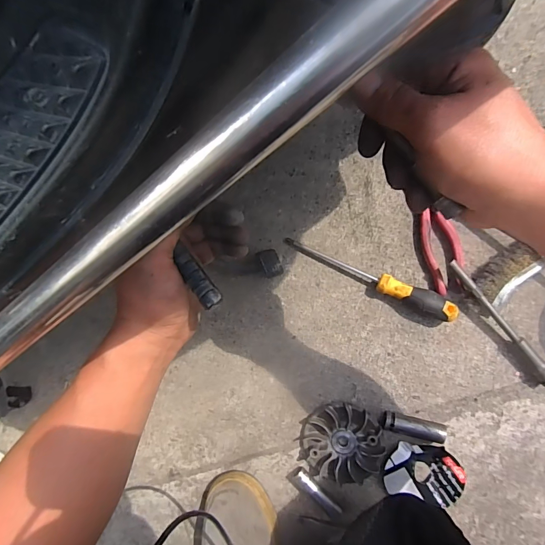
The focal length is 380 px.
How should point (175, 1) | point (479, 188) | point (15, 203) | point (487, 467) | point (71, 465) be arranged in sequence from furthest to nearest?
point (487, 467)
point (71, 465)
point (479, 188)
point (15, 203)
point (175, 1)

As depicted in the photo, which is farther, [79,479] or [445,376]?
[445,376]

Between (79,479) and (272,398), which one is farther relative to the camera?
(272,398)

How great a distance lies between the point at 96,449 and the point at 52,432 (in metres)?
0.032

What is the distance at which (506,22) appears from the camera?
0.533m

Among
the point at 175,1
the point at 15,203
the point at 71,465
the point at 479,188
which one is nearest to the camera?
the point at 175,1

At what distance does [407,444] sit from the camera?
49.1cm

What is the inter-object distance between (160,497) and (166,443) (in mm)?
80

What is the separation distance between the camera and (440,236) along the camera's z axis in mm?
521

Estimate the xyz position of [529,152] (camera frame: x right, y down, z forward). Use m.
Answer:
(0.137, -0.064, 0.208)

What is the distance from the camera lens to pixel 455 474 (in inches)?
18.96

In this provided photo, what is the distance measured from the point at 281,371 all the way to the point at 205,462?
177 mm

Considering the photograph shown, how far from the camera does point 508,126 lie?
0.681 ft

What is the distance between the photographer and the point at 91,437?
0.262 metres

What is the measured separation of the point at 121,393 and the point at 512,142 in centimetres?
29.1

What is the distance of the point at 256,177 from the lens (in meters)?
0.559

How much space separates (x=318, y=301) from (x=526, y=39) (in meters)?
0.442

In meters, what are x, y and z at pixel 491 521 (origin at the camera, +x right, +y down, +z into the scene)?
(0.287, 0.326, 0.485)

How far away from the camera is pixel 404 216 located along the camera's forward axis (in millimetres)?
534

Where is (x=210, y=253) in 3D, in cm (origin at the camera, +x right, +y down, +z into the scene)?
(-5.6, -1.7, 34.4)

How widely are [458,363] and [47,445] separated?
475 mm

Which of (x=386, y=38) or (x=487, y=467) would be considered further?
(x=487, y=467)

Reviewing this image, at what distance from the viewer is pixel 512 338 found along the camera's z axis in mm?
480
